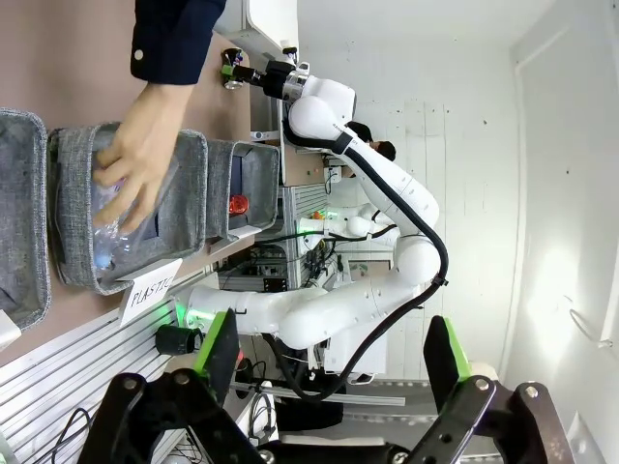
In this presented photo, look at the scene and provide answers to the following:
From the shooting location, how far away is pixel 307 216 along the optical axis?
2.223m

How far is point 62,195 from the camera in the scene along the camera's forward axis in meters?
0.361

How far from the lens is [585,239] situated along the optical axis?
203.8 centimetres

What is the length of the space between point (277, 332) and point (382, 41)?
3362 millimetres

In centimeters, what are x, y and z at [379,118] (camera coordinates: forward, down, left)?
(348.8, -124.2, -73.2)

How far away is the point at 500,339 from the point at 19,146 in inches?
169.92

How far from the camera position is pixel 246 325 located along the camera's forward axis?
0.919 m

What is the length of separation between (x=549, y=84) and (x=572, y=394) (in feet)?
8.458

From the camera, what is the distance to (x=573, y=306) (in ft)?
7.230

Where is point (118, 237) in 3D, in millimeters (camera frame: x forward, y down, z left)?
(513, 0, 310)

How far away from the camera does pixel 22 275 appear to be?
12.38 inches

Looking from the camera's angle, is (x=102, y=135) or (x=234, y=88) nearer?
(x=102, y=135)

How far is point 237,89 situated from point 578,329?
9.173 ft

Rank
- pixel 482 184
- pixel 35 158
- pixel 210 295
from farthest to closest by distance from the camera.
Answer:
1. pixel 482 184
2. pixel 210 295
3. pixel 35 158

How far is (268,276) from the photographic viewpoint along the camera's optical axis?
2.264m

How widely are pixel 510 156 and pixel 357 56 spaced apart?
1914mm

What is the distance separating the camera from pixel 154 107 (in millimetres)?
347

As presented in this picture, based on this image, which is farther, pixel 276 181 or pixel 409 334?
pixel 409 334

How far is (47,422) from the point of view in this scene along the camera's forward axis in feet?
1.470

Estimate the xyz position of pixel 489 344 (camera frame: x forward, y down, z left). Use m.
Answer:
(3.585, 1.251, -2.095)

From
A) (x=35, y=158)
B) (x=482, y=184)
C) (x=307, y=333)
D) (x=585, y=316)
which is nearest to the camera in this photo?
(x=35, y=158)

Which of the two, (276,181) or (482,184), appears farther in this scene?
(482,184)

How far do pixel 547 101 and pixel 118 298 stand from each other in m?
3.292
